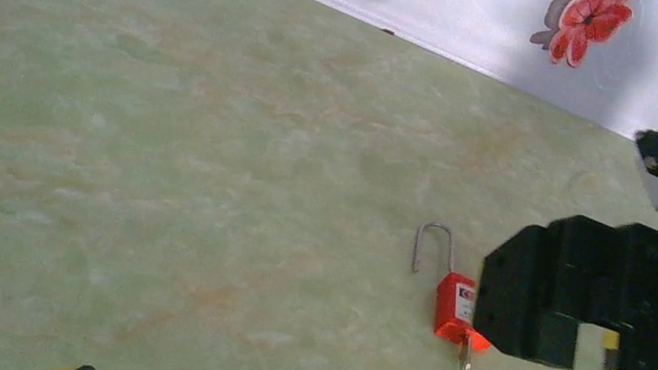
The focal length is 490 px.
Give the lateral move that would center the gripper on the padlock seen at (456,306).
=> Right 0.079 m.
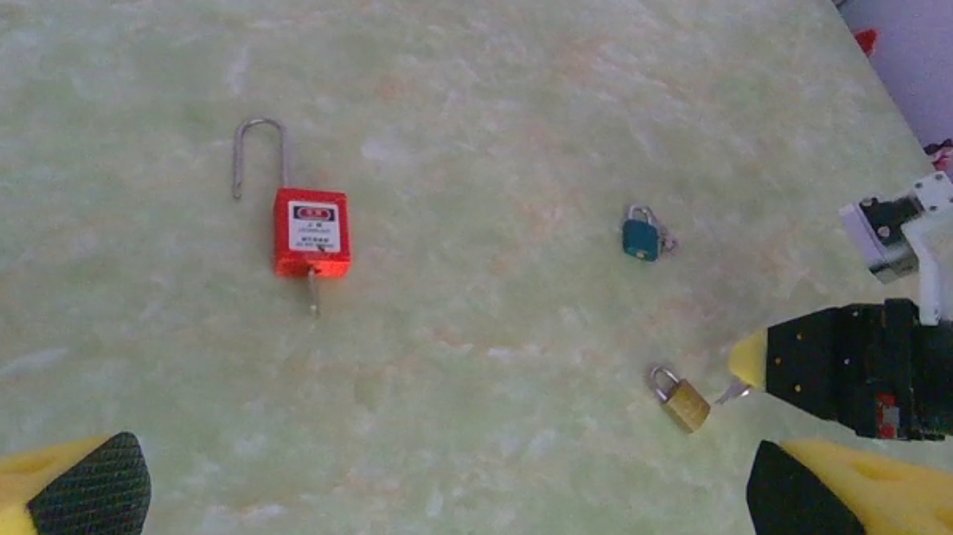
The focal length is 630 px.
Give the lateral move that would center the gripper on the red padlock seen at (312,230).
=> Left 0.076 m.
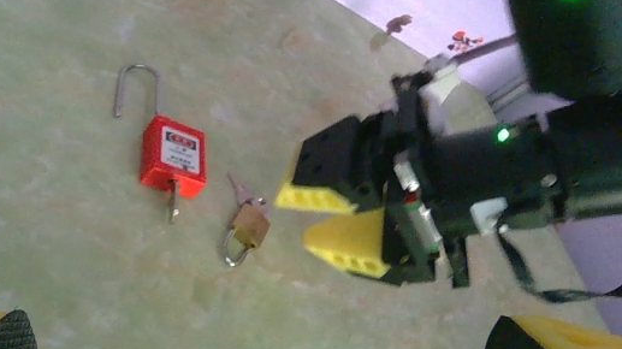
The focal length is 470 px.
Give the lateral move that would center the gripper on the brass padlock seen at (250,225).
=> Left 0.009 m.
